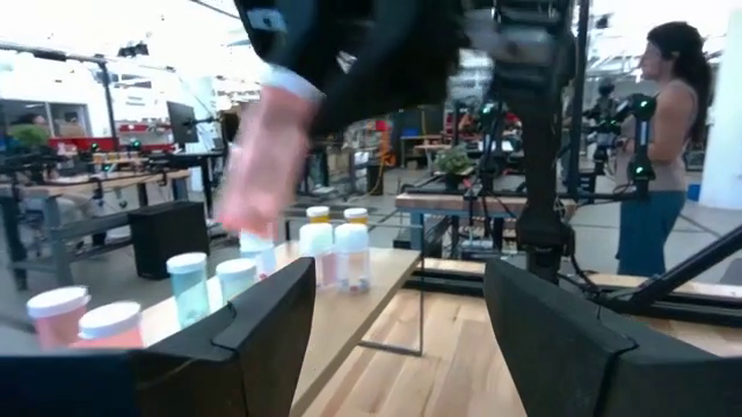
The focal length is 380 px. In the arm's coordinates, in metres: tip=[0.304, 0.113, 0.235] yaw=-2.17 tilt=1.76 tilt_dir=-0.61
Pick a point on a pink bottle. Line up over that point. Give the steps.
Pink bottle: at (58, 307)
Where the gripper would land: below the image
Gap right in the image ≈ -0.190 m
Gap up in the image ≈ 0.093 m
Image right, in the arm's axes = (cos(yaw), sin(yaw)) = (cos(-2.17), sin(-2.17)) = (-0.564, -0.826)
Image up, in the arm's axes = (-sin(yaw), cos(yaw)) = (0.826, -0.564)
Move = gap right · image right + gap up · image up = -0.190 · (-0.564, -0.826) + 0.093 · (0.826, -0.564) = (0.184, 0.104) m
Target = tip + move = (0.304, 0.113) + (0.184, 0.104) = (0.488, 0.217) m
Distance to move = √(0.184² + 0.104²) = 0.211 m
Lined up to begin with (within 0.02 m)? 0.211 ≥ 0.02, so no
